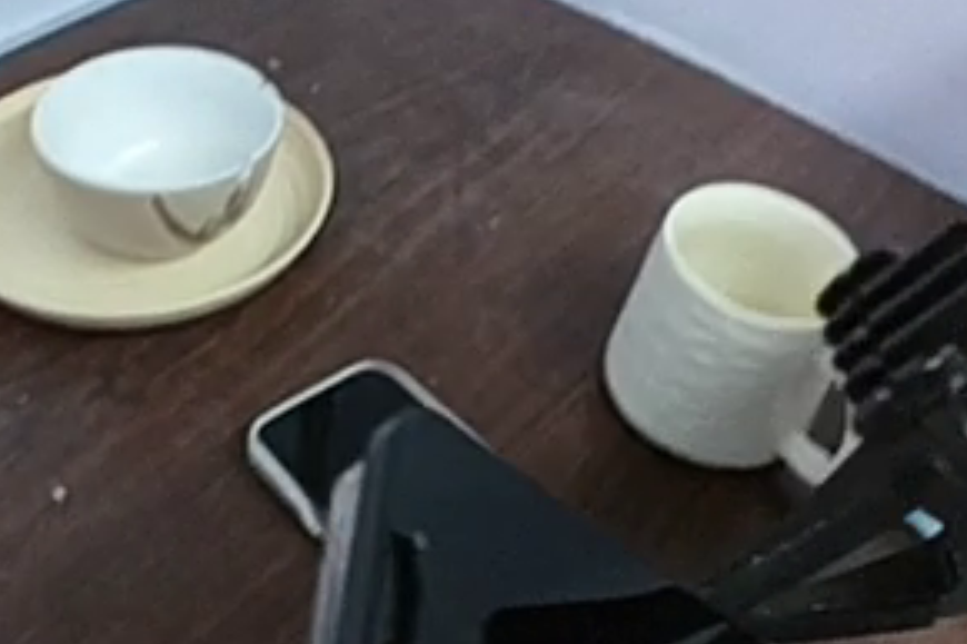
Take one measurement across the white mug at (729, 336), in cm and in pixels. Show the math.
True span ~ 12.2 cm
Opposite edges: (727, 464), (732, 183)
Span in pixels = sqrt((732 - 727)**2 + (464 - 183)**2) = 281 px
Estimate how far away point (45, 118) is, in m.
0.476
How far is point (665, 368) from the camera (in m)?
0.462
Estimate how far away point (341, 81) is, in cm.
66.0
